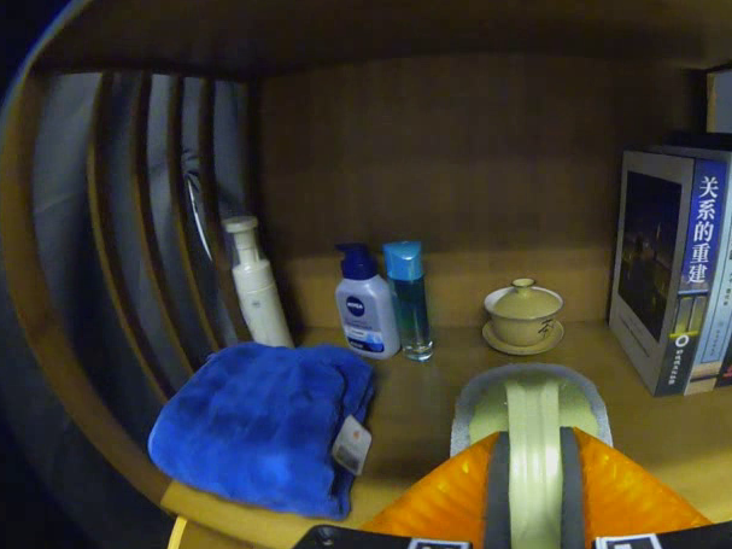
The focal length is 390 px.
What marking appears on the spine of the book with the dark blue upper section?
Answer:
The spine bears large white Chinese characters arranged vertically.
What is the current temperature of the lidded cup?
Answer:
The temperature of the lidded cup cannot be determined from the photo.
Can you tell how far the spot at pixel (508,181) is from the camera?
Answer:
about 420 mm
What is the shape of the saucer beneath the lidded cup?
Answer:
The saucer is round.
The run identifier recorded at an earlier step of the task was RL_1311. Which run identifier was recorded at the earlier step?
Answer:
RL_1311
